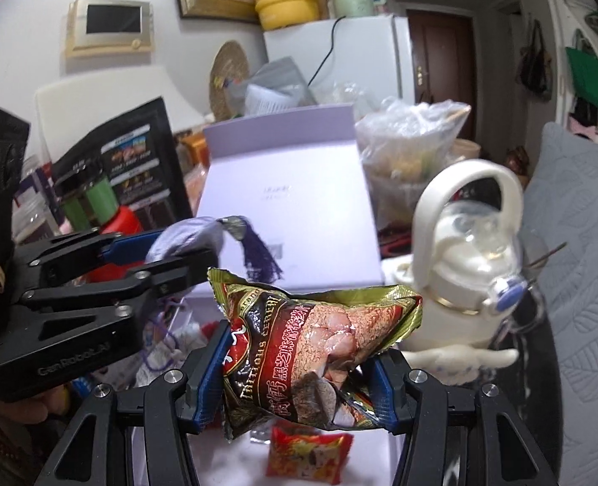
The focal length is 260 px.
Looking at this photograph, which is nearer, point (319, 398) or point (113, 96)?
point (319, 398)

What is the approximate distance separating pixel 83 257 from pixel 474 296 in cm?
24.0

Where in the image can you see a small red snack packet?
[308, 457]

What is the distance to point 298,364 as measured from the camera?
0.246 feet

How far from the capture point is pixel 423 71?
8.630ft

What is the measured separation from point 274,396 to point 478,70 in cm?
384.7

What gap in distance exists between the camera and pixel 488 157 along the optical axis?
2512mm

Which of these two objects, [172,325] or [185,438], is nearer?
[185,438]

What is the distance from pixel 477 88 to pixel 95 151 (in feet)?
12.588

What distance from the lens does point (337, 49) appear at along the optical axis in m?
0.689

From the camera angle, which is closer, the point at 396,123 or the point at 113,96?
the point at 396,123

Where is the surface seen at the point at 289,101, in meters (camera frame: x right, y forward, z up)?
(-0.017, 0.429, 0.261)

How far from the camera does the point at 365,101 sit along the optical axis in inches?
22.42

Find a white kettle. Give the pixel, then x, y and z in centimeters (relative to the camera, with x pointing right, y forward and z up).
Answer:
[466, 272], at (10.1, 13.2, -1.6)

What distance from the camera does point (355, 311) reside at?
8.9 cm

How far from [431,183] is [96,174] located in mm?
323

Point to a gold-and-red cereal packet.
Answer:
(310, 344)

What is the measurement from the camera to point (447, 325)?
0.483 feet

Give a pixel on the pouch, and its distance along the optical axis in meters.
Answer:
(183, 238), 0.128 meters

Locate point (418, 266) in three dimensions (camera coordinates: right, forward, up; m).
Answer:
(0.077, 0.154, -0.015)

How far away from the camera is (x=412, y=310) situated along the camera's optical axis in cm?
9.4
